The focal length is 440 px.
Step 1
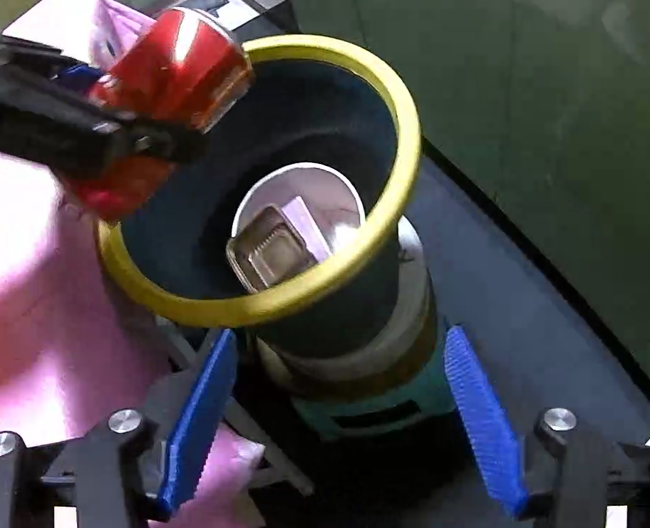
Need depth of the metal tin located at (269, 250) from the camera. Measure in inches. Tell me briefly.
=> Roughly 16.2 inches.
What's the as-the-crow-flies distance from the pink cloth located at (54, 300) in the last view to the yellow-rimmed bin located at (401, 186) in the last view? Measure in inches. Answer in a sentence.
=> The distance is about 7.8 inches.
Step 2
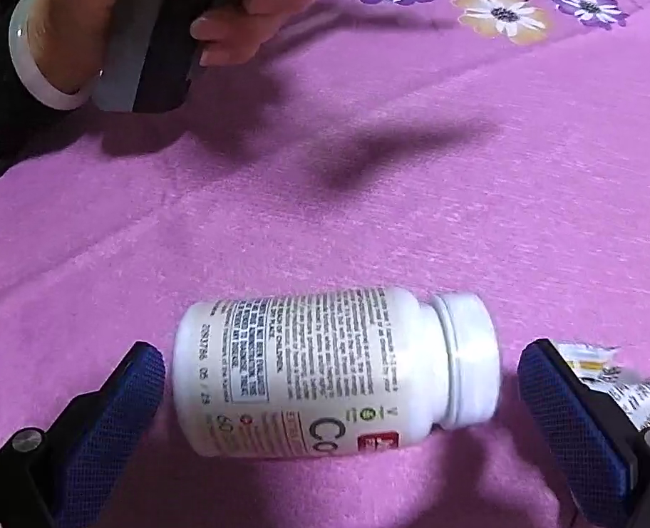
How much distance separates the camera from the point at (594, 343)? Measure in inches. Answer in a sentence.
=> I'd say 5.3 inches.
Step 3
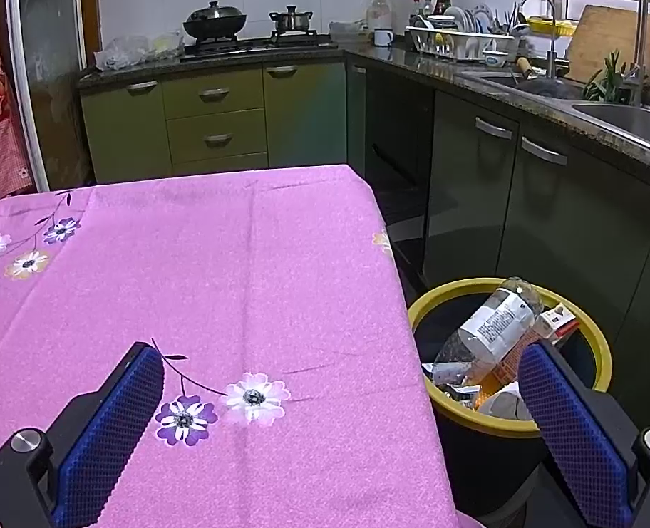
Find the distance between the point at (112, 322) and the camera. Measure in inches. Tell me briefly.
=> About 15.6 inches from the camera.
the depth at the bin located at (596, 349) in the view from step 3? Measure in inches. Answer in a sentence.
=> It's 15.8 inches away.
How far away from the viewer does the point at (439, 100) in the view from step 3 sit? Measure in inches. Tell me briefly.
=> Around 45.9 inches.
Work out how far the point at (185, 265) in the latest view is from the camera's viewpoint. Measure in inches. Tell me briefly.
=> Looks like 18.9 inches.
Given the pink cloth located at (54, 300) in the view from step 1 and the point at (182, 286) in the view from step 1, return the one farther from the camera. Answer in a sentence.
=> The point at (182, 286) in the view from step 1 is further.
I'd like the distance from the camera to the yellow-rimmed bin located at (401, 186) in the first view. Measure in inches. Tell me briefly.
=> About 9.1 inches.
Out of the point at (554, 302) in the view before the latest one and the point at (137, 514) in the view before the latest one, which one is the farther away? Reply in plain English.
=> Farther: the point at (554, 302) in the view before the latest one
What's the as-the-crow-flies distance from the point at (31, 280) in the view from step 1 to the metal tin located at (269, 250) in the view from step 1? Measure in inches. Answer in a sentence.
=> It comes to 9.1 inches.
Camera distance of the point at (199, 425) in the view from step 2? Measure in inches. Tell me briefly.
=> Roughly 4.2 inches from the viewpoint.
